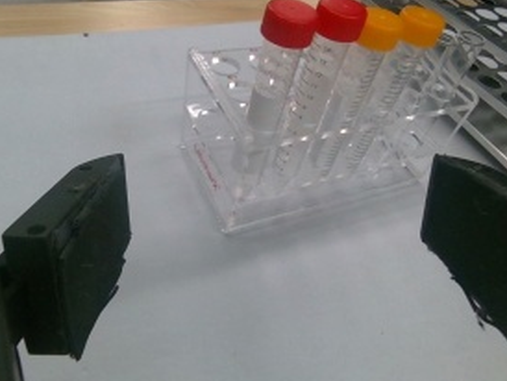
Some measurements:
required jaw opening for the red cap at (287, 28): 2.1 cm
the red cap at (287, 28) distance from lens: 15.0 cm
